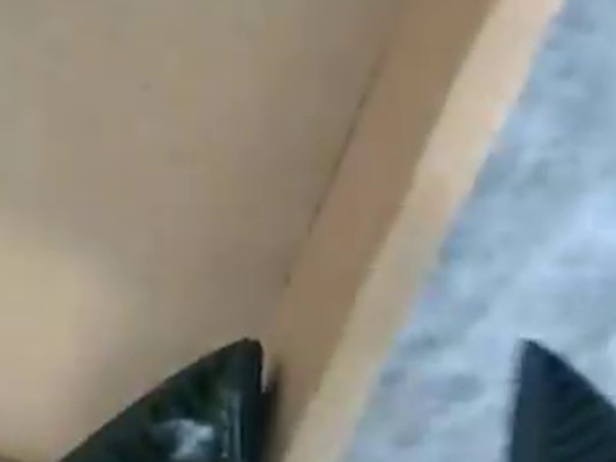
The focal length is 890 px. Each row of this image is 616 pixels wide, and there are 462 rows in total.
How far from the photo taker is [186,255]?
5.31 inches

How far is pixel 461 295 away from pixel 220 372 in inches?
1.61

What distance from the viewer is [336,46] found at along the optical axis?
0.12 metres

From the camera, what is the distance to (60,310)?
140mm

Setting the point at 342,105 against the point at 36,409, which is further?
the point at 36,409

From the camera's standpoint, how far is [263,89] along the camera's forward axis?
12.3 cm

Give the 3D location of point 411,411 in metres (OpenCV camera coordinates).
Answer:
(0.017, 0.029, 0.144)

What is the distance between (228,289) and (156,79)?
0.03m

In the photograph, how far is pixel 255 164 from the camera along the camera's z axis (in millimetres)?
128

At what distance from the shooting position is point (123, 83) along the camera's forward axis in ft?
0.41

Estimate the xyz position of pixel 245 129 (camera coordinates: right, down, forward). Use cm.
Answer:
(-0.9, -1.4, 12.5)

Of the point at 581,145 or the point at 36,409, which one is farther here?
the point at 36,409

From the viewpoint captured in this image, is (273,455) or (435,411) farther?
(435,411)

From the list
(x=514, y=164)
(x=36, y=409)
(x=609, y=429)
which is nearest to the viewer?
(x=609, y=429)

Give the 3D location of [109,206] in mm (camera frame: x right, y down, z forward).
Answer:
(-29, -4, 132)

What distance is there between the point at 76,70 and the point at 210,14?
0.02 m

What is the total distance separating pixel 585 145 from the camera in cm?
12.3

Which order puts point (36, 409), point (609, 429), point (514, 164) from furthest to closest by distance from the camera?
point (36, 409), point (514, 164), point (609, 429)

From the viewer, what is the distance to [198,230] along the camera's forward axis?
0.13m

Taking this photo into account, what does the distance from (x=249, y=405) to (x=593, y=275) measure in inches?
2.16

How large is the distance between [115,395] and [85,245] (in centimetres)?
2.7

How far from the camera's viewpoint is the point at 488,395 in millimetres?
142
